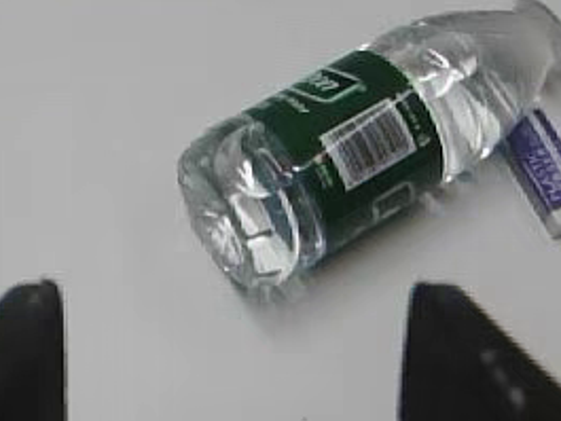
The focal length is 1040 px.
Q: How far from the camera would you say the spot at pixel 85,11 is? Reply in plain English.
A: The camera is 44.7 cm from the spot at pixel 85,11.
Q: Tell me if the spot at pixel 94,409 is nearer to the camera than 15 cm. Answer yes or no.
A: no
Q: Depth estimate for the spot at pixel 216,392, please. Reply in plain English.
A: The camera is 36.5 cm from the spot at pixel 216,392.
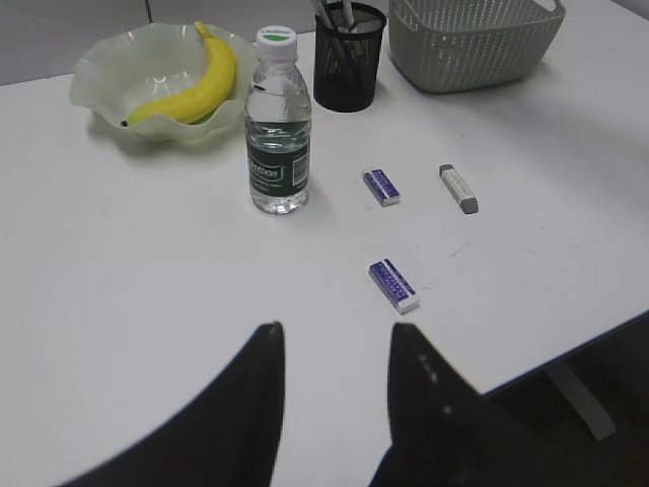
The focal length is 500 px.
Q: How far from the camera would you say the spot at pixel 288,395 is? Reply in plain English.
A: The camera is 36.4 cm from the spot at pixel 288,395.
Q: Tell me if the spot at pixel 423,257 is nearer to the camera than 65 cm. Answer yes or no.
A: yes
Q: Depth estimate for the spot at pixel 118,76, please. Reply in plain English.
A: The camera is 59.5 cm from the spot at pixel 118,76.
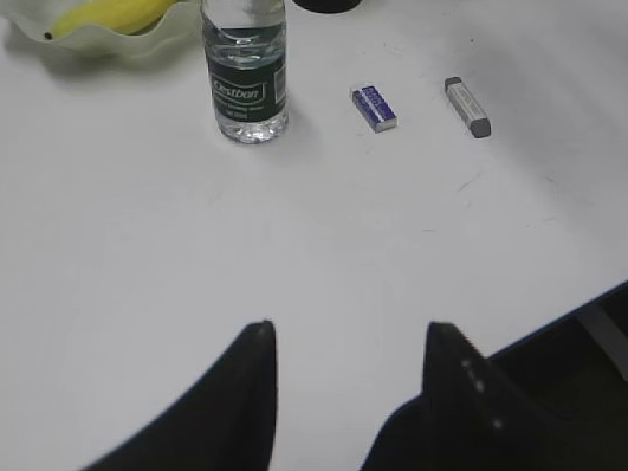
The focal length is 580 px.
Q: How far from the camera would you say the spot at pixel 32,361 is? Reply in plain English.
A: The camera is 36.1 cm from the spot at pixel 32,361.
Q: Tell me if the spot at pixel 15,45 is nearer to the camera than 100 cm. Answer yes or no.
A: yes
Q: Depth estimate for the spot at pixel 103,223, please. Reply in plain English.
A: The camera is 41.9 cm from the spot at pixel 103,223.
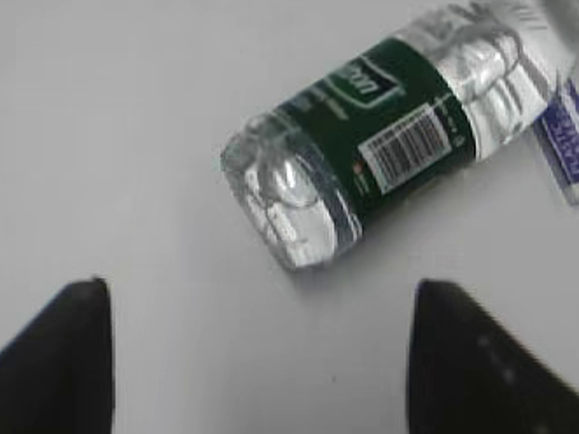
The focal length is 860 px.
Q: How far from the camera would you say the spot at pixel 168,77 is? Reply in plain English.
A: The camera is 36.2 cm from the spot at pixel 168,77.
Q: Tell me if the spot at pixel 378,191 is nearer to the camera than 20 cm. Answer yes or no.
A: no
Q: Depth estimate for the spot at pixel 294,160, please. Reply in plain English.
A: The camera is 30.0 cm from the spot at pixel 294,160.
